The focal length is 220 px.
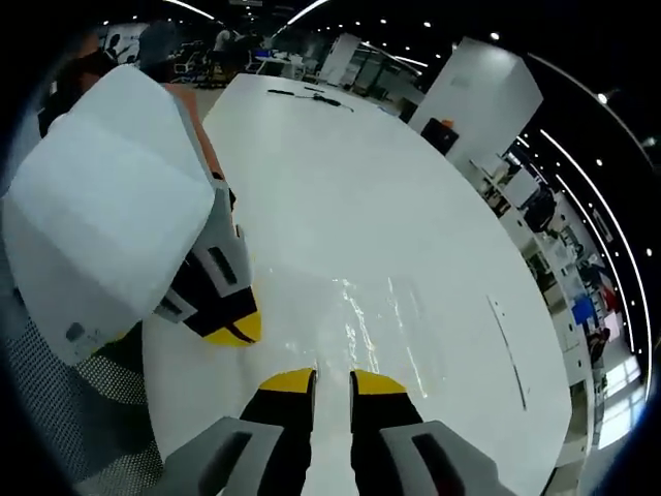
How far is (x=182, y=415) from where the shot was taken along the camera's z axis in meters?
0.123

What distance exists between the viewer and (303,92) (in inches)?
33.88

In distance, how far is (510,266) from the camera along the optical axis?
583mm

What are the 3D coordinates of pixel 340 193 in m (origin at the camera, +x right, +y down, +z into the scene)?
(0.017, -0.130, 0.387)

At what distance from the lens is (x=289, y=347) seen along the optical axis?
20.3cm

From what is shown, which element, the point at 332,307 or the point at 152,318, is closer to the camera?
the point at 152,318

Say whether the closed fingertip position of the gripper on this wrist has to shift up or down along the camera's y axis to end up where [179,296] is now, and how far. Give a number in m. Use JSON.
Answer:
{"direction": "up", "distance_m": 0.037}

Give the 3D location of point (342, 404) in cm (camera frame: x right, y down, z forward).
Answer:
(1.1, 14.0, 18.7)

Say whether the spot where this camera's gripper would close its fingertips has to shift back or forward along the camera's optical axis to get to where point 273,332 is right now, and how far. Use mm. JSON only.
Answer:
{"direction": "forward", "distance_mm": 79}

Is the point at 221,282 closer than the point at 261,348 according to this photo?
Yes

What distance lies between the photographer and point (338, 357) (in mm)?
216

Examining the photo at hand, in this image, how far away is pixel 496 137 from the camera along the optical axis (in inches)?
64.69

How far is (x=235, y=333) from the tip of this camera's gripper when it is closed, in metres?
0.092

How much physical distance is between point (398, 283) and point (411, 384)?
146 millimetres

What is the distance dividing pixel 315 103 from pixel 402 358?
97.8 centimetres

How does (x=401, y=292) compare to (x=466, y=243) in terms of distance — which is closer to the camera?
(x=401, y=292)

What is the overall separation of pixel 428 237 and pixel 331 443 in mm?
404

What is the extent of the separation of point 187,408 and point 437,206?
0.659 m

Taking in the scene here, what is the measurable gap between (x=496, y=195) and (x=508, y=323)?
133.08 inches

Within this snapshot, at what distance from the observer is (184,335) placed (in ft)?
0.546

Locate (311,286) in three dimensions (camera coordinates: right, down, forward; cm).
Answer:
(-2.3, 2.6, 25.4)

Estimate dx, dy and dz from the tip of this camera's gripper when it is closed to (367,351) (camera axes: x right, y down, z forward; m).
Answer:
(0.029, 0.043, 0.103)

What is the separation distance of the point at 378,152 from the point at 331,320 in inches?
22.80

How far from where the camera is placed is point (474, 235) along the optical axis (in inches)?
21.91

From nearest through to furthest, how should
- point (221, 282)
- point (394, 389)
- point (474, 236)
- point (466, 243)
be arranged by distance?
point (394, 389)
point (221, 282)
point (466, 243)
point (474, 236)

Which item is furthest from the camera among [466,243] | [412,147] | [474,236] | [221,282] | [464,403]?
[412,147]

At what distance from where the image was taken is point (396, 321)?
270 millimetres
